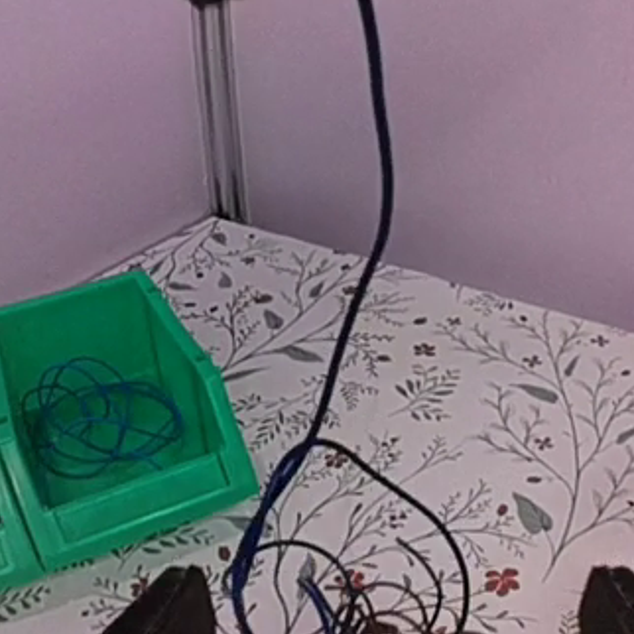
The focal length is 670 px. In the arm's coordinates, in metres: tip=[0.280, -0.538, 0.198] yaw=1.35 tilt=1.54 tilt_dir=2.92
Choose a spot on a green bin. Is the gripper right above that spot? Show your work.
Green bin: at (119, 321)
Going straight down, the gripper lands: below the image
Gap right in the image ≈ -0.185 m
Gap up in the image ≈ 0.302 m
Image right, in the arm's axes = (cos(yaw), sin(yaw)) = (cos(1.35), sin(1.35)) = (0.219, 0.976)
Image up, in the arm's axes = (-sin(yaw), cos(yaw)) = (-0.976, 0.219)
Move = gap right × image right + gap up × image up = -0.185 × (0.219, 0.976) + 0.302 × (-0.976, 0.219) = (-0.335, -0.114) m
Goal = tip + move = (0.280, -0.538) + (-0.335, -0.114) = (-0.055, -0.652) m
Distance to move = √((-0.335)² + (-0.114)²) = 0.354 m
Lined up (within 0.02 m)? 0.354 ≥ 0.02, so no
